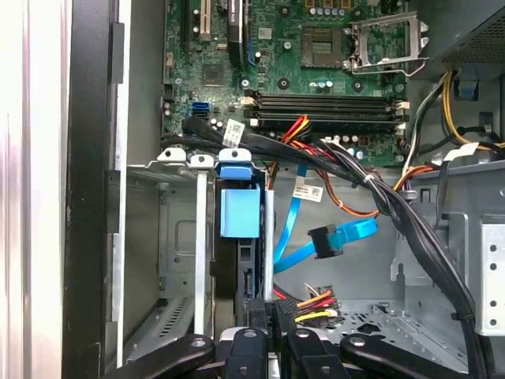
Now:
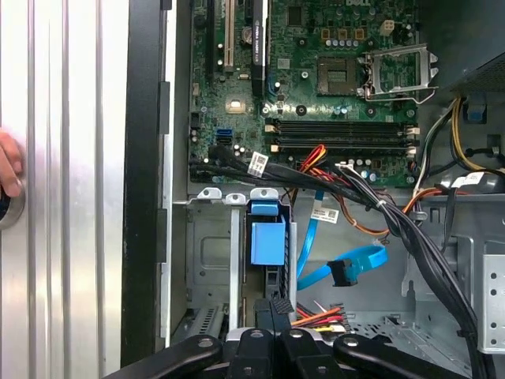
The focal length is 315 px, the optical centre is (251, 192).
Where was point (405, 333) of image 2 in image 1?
[394, 321]
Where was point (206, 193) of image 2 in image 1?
[168, 154]
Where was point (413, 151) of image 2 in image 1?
[403, 126]
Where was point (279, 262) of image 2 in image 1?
[253, 234]
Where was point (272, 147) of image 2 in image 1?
[252, 121]
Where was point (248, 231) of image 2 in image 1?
[217, 200]
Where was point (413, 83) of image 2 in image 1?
[402, 55]
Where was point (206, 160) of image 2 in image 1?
[180, 135]
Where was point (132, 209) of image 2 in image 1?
[77, 169]
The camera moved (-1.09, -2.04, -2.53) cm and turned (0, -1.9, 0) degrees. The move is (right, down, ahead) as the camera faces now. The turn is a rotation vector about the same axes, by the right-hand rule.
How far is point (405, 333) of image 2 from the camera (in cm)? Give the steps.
Match in image 1: (394, 321)
Lens distortion: small
Without the rotation = (394, 321) rotated by (0, 1.9, 0) degrees = (407, 323)
Parallax in y = 323 - 333 = -10 px
Pixels from centre = 323 - 192 = 131 px
Depth = (focal length * move down - pixels from centre * move ahead) / parallax = (315 * (-2.04) - 131 * (-2.53)) / (-10) = (-642.6 - (-331.43)) / (-10) = -311.17 / (-10) = 31.1 cm
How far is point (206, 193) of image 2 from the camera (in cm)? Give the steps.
Match in image 1: (168, 154)
Lens distortion: small
Without the rotation = (168, 154) rotated by (0, 1.9, 0) degrees = (179, 154)
Parallax in y = 154 - 193 = -39 px
Pixels from centre = 154 - 192 = -38 px
Depth = (focal length * move down - pixels from centre * move ahead) / parallax = (315 * (-2.04) - (-38) * (-2.53)) / (-39) = (-642.6 - 96.14) / (-39) = -738.74 / (-39) = 18.9 cm
